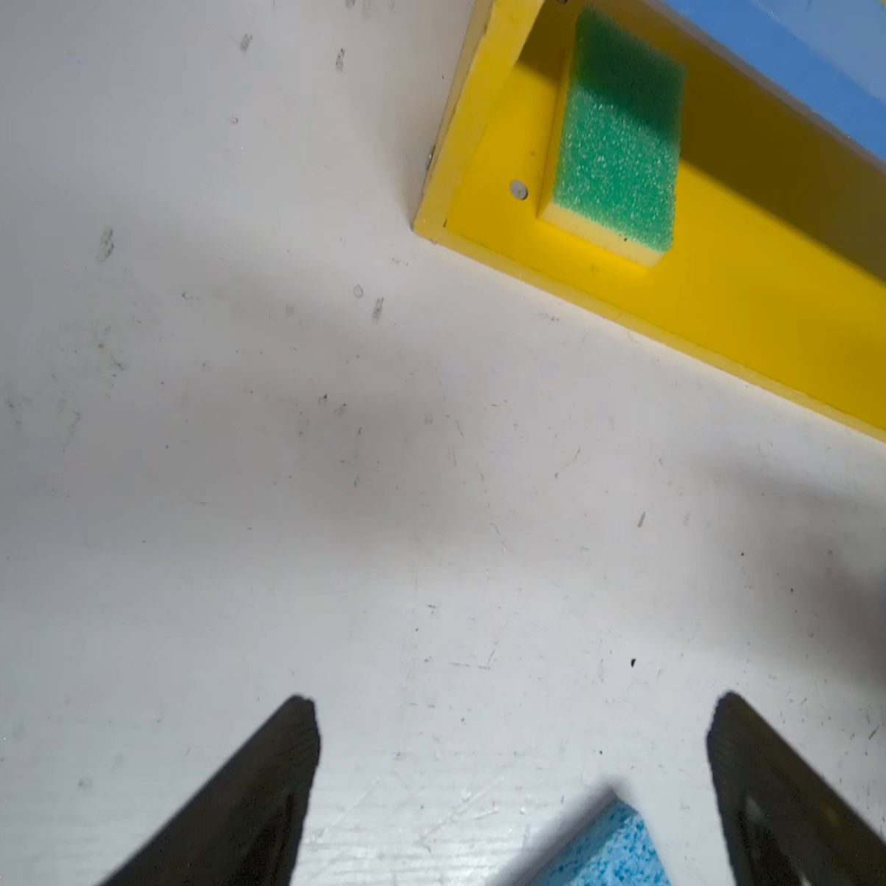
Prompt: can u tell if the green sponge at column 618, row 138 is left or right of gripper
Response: Right.

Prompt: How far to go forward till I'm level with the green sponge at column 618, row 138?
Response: ~0.224 m.

